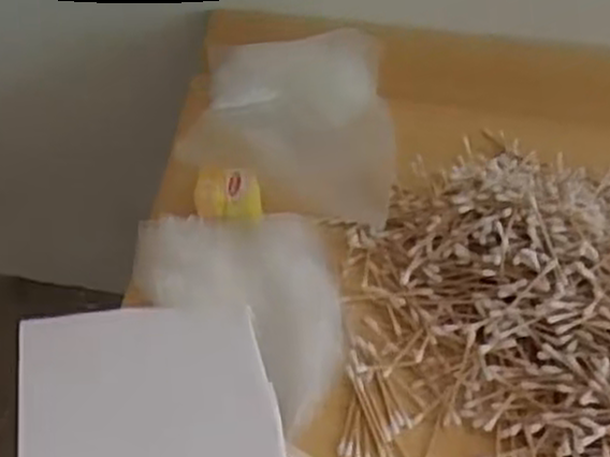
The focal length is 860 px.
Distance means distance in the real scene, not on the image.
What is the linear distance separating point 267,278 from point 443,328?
5.12 inches

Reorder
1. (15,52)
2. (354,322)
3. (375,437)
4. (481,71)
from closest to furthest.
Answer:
1. (375,437)
2. (354,322)
3. (481,71)
4. (15,52)

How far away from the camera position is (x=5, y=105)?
1.169m

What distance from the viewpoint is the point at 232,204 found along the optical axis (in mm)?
659

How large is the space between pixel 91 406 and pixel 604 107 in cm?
81.7

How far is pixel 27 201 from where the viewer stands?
1.210m

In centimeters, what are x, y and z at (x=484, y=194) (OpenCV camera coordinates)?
(13.4, -2.5, 63.9)

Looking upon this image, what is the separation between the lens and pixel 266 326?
1.926 feet

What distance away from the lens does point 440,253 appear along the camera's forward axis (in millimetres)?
647

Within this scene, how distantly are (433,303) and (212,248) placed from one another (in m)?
0.169

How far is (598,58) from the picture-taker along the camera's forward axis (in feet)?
2.967

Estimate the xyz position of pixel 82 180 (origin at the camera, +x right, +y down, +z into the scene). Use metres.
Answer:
(-0.320, -0.069, 1.228)

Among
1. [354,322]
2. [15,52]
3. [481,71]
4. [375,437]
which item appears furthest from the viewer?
[15,52]

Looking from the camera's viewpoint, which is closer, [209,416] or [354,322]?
[209,416]

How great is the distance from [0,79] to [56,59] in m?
0.080

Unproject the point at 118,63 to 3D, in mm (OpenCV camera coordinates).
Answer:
(-262, -231, 1200)

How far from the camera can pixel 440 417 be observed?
574 mm

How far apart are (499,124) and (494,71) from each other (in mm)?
59

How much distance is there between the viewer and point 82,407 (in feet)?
0.653

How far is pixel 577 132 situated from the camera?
924 millimetres

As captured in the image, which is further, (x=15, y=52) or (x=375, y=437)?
(x=15, y=52)

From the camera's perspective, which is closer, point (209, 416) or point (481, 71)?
point (209, 416)

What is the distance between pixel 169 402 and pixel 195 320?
0.022 metres
